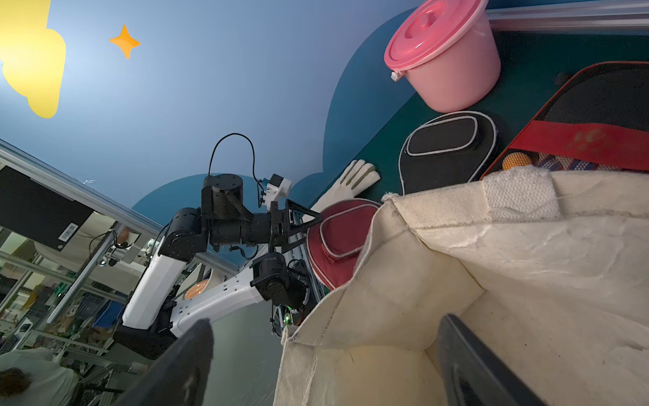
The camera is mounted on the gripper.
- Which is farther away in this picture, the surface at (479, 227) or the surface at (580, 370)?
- The surface at (580, 370)
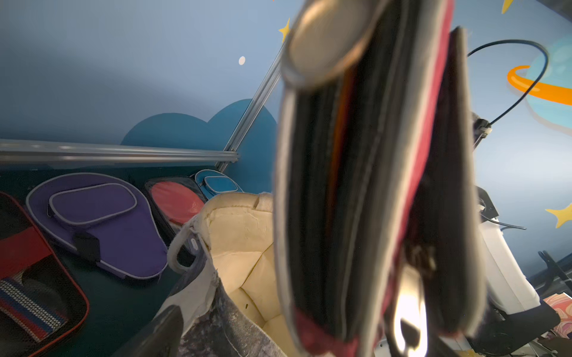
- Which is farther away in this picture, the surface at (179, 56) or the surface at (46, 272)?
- The surface at (179, 56)
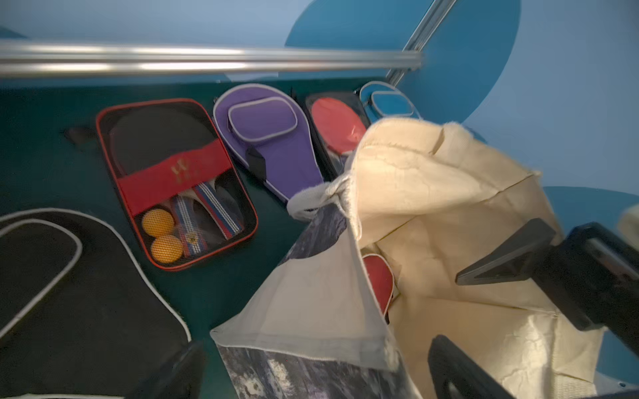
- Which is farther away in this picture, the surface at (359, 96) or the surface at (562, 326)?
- The surface at (359, 96)
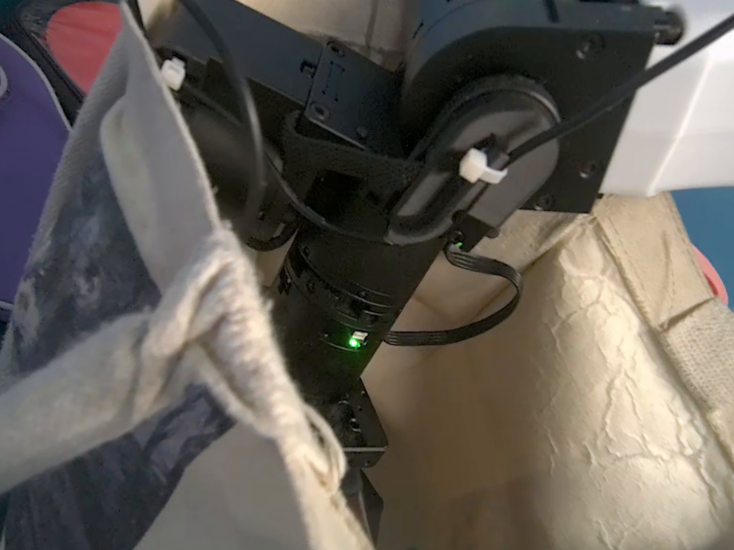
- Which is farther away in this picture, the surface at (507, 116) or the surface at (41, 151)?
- The surface at (41, 151)
